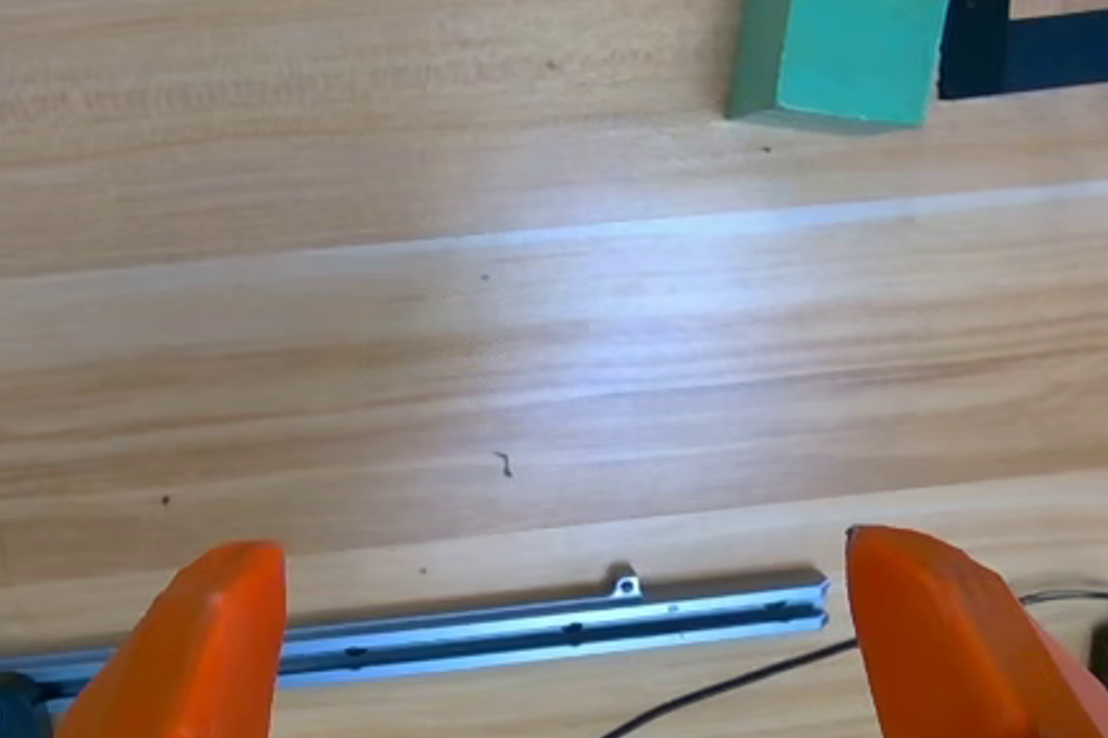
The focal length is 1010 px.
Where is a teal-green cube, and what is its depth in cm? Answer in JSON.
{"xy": [846, 11], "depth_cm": 24.5}
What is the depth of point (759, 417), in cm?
31.6
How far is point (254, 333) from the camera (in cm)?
29.5
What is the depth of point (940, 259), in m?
0.306
